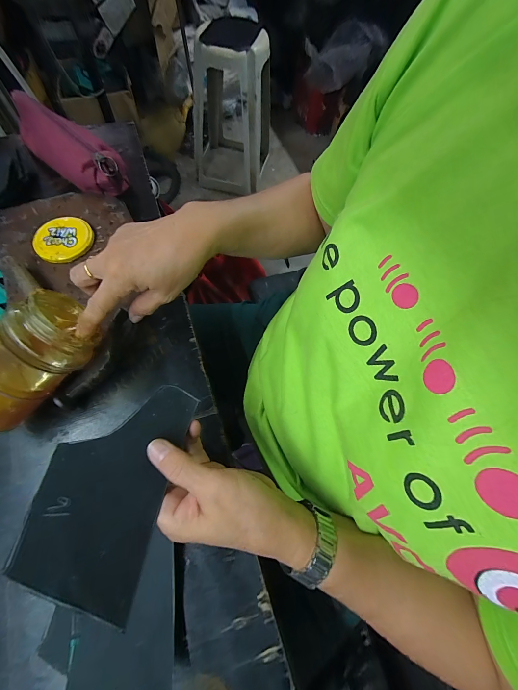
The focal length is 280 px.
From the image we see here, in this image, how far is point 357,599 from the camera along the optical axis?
227 millimetres

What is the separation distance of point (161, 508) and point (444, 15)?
341mm

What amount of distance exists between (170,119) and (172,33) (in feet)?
1.097

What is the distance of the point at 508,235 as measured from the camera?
13.2 cm

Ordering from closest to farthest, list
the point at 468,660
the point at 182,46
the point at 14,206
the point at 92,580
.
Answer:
the point at 92,580 → the point at 468,660 → the point at 14,206 → the point at 182,46

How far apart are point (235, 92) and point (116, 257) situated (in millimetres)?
1799

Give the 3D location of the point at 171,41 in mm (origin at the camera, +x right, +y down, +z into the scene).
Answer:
(-429, -1486, 1284)

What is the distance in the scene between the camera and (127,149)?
465mm

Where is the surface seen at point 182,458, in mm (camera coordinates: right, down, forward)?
(-58, 84, 214)

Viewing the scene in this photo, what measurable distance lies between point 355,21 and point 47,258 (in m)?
1.621

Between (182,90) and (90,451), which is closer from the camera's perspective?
(90,451)

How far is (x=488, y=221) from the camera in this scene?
138mm

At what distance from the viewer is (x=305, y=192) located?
313 millimetres

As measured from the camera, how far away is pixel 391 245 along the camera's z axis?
0.578ft

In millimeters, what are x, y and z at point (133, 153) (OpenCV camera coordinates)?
(-217, -331, 460)

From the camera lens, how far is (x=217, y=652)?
246mm

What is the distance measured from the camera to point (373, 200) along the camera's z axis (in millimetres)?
184

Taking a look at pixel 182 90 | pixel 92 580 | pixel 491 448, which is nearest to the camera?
pixel 491 448

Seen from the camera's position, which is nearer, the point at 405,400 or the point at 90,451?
the point at 405,400

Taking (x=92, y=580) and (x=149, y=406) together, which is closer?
(x=92, y=580)

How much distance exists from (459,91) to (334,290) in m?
0.120

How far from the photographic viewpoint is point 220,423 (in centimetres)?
31.6

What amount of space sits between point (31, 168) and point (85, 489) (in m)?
0.507
